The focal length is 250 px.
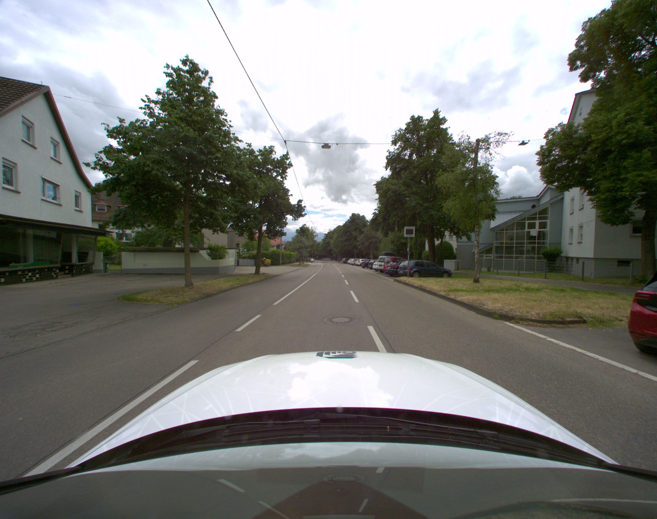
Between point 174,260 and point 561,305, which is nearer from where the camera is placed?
point 561,305

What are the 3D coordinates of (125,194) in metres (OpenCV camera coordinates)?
(-7.03, -2.12, 8.30)

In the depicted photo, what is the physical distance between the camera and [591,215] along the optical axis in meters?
17.7

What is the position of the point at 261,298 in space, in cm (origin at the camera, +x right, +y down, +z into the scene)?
(-278, 154, 954)

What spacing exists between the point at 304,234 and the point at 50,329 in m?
49.6

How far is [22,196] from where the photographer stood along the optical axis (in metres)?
12.6

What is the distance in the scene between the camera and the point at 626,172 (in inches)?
437

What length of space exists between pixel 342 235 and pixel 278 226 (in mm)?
53291

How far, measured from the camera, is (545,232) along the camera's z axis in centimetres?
2549

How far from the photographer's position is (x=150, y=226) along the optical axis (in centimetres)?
1042

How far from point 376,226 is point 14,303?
2333 centimetres

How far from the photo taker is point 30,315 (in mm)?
6215

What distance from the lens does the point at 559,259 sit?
24902mm

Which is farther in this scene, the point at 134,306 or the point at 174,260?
the point at 174,260

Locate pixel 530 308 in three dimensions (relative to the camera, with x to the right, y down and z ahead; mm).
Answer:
(4907, 1235, 6112)

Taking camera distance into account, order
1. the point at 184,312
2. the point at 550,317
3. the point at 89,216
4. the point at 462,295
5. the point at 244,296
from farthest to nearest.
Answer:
the point at 89,216 > the point at 244,296 > the point at 462,295 > the point at 184,312 > the point at 550,317

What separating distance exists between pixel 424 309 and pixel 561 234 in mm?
27199

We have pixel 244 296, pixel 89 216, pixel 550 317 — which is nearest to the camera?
pixel 550 317

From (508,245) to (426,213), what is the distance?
45.1ft

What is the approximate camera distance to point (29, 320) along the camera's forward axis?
5805 millimetres

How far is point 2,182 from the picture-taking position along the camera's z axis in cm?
1133

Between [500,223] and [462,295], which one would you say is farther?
[500,223]

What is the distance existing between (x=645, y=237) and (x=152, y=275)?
2943 cm
